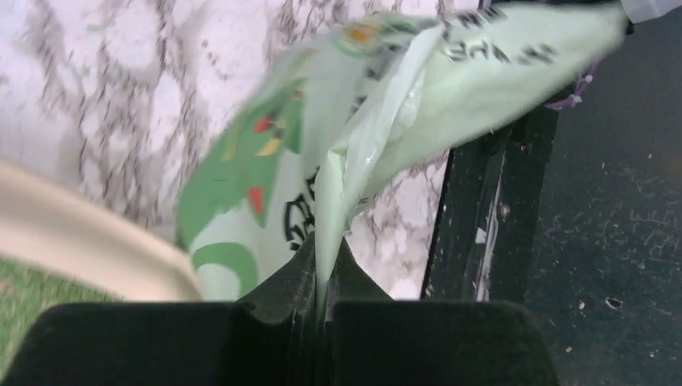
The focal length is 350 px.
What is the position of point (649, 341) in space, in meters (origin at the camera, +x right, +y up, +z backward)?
(0.394, -0.187, -0.446)

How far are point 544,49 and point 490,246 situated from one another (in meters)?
0.297

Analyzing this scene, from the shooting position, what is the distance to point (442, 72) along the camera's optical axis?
0.117m

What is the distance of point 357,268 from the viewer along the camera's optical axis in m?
0.102

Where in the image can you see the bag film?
[362,121]

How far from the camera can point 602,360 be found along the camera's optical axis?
16.81 inches

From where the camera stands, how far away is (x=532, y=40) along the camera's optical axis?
13.7 cm

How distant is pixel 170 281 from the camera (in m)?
0.231

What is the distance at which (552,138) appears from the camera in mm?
421

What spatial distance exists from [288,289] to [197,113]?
290 mm

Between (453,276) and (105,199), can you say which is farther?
(453,276)

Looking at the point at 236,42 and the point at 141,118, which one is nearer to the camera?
the point at 141,118

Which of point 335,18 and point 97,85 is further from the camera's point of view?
point 335,18

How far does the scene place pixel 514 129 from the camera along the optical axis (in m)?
0.408

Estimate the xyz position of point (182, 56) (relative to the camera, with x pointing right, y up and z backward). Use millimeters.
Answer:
(-153, 133, -327)

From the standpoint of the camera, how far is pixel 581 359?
41.9 centimetres

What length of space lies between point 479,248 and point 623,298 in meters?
0.220

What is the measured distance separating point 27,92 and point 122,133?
3.15 inches
